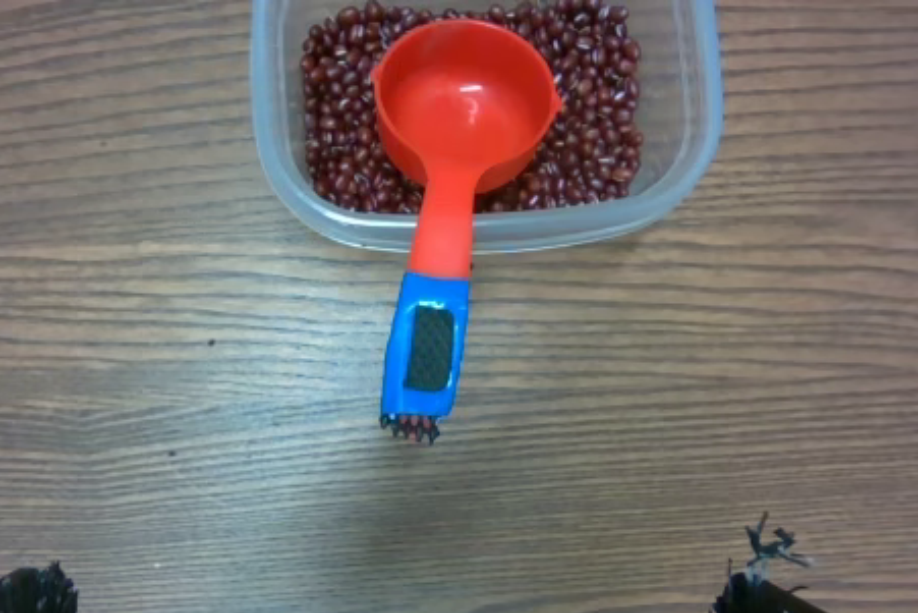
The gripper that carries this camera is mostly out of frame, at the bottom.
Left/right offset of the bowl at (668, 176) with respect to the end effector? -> 9.2 centimetres right
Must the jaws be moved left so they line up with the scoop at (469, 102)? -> nope
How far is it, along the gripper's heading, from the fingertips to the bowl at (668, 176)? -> 16.1 centimetres
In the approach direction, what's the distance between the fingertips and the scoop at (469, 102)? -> 20.7 centimetres
